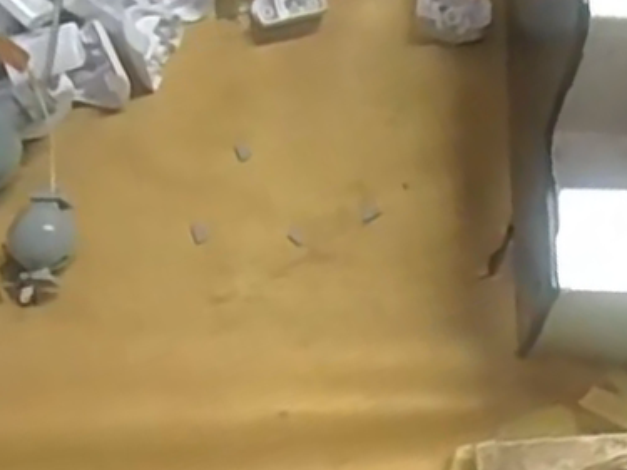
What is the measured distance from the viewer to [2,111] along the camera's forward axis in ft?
1.37

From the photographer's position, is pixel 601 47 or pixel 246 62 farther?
pixel 246 62

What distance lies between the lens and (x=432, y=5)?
45.4cm

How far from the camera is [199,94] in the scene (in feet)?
1.48

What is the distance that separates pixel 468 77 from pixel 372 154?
5.5 centimetres

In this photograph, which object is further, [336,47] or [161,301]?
[336,47]

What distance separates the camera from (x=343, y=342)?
39.9 cm

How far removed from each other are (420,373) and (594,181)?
10.3cm

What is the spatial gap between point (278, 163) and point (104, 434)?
12.9 cm

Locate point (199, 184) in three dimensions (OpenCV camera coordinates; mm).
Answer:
(-46, -21, 431)

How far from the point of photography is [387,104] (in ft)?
1.46

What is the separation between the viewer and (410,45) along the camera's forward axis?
0.46m

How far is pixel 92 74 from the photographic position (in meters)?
0.45

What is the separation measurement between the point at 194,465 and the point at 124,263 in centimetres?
8.7

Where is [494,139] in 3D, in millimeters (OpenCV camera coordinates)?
(75, -40, 431)

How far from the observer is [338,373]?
0.39m

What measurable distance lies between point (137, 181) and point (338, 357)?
0.11 m

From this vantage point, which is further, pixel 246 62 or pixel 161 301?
pixel 246 62

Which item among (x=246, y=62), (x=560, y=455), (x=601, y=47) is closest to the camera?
(x=601, y=47)

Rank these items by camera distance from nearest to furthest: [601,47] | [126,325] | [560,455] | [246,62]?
[601,47] → [560,455] → [126,325] → [246,62]

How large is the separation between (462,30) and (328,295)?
135 mm

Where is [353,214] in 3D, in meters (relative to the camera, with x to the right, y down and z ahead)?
(0.016, -0.008, 0.424)

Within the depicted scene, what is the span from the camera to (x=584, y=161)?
34.0 cm
